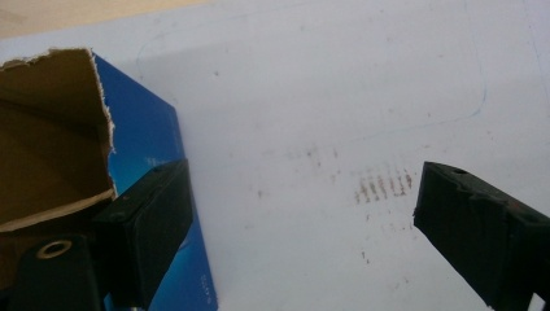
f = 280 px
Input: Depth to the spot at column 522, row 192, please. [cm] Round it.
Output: ~34 cm
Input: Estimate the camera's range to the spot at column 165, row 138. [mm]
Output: ~286 mm
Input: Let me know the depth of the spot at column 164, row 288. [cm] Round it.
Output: ~21 cm
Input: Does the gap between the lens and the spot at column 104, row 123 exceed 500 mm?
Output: no
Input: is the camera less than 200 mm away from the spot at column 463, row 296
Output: no
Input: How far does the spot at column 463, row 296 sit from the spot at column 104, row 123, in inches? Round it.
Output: ~19 in
